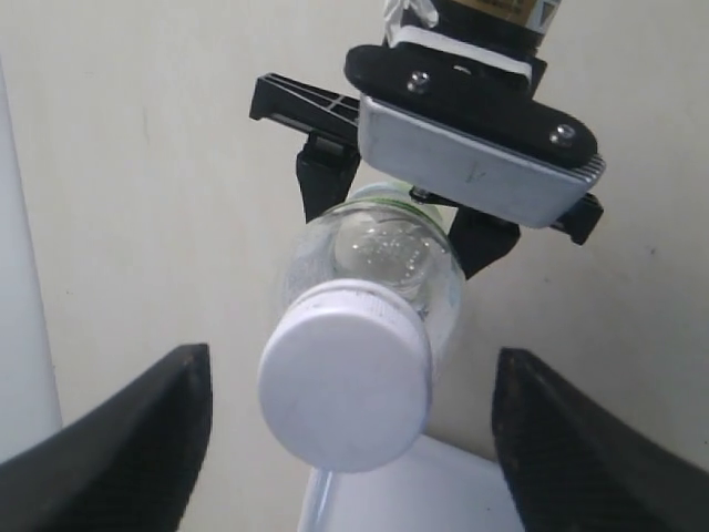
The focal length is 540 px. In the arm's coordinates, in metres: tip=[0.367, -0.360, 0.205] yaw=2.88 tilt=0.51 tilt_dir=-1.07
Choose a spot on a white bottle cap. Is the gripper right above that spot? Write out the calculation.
White bottle cap: at (346, 370)
Where the gripper would land: (359, 386)
Error right in the image ≈ -0.002 m
Error up in the image ≈ 0.005 m
Image right, in the arm's axes = (cos(yaw), sin(yaw)) = (cos(2.88), sin(2.88)) = (-0.966, 0.259)
Image up, in the arm's axes = (-sin(yaw), cos(yaw)) = (-0.259, -0.966)
Move = error right × image right + error up × image up = -0.002 × (-0.966, 0.259) + 0.005 × (-0.259, -0.966) = (0.001, -0.005) m
New position = tip + move = (0.367, -0.360) + (0.001, -0.005) = (0.368, -0.365) m
Distance to move = √(0.001² + (-0.005)²) = 0.005 m
Lined up (within 0.02 m)? 0.005 < 0.02, so yes
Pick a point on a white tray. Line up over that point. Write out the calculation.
White tray: at (439, 488)
Where the gripper would land: (359, 386)
Error right in the image ≈ -0.031 m, after correcting for the viewing angle (in raw pixels, the point is right of the landing spot)
Error up in the image ≈ -0.119 m
Image right, in the arm's axes = (cos(yaw), sin(yaw)) = (cos(2.88), sin(2.88)) = (-0.966, 0.259)
Image up, in the arm's axes = (-sin(yaw), cos(yaw)) = (-0.259, -0.966)
Move = error right × image right + error up × image up = -0.031 × (-0.966, 0.259) + (-0.119) × (-0.259, -0.966) = (0.061, 0.107) m
New position = tip + move = (0.367, -0.360) + (0.061, 0.107) = (0.428, -0.253) m
Distance to move = √(0.061² + 0.107²) = 0.123 m
Already lined up (within 0.02 m)? 0.123 ≥ 0.02, so no
